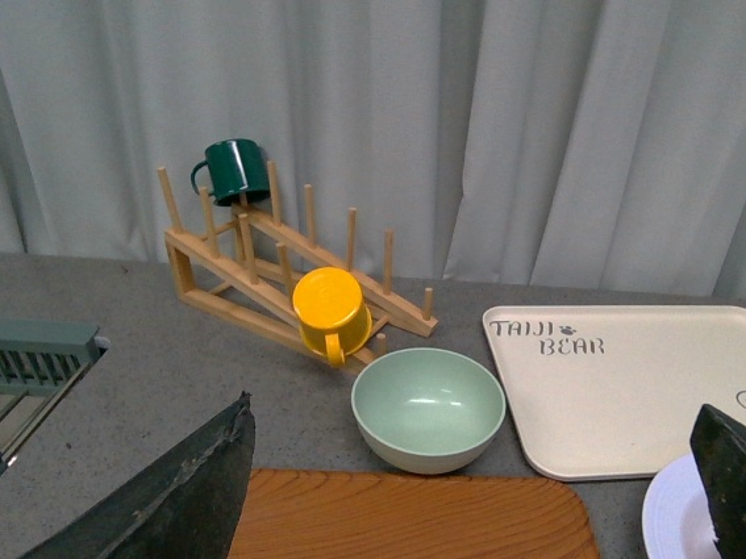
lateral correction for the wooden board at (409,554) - Left
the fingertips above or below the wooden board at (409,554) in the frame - Above
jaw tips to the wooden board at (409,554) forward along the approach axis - 6.6 inches
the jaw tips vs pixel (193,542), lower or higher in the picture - Higher
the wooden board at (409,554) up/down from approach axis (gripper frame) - Down 10.6 inches
